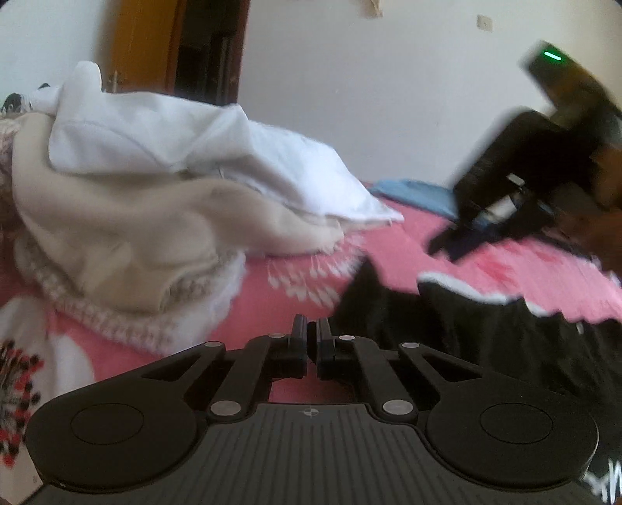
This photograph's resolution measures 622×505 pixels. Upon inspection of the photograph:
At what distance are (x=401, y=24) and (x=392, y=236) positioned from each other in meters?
1.411

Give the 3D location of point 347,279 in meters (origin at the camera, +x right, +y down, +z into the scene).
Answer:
(0.040, 0.026, 0.314)

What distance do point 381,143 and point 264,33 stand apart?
3.376 ft

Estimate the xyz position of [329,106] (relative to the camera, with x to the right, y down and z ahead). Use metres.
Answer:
(0.108, -0.832, 1.497)

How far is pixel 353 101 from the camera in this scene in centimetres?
143.3

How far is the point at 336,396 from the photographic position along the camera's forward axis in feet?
0.583

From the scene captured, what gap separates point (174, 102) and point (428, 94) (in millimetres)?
1400

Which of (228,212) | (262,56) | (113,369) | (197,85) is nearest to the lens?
(113,369)

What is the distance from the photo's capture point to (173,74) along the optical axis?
1.715 metres

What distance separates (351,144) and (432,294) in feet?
4.661

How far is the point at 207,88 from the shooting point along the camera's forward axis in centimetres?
187.2

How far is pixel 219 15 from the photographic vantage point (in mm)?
1570

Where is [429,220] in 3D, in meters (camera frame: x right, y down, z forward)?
(0.235, -0.067, 0.545)

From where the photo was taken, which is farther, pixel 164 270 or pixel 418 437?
pixel 164 270

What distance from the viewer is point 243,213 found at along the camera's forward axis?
0.908 feet

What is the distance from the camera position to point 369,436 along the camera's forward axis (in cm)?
5.2

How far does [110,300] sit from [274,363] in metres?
0.194

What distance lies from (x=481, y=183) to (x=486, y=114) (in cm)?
142.8

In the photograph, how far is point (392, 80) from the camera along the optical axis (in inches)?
51.18

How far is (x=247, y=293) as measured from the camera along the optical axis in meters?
0.271

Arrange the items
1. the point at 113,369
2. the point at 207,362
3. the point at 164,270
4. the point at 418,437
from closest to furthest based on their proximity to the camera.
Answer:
1. the point at 418,437
2. the point at 207,362
3. the point at 113,369
4. the point at 164,270

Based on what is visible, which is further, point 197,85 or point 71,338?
point 197,85

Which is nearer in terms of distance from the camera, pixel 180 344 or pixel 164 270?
pixel 180 344
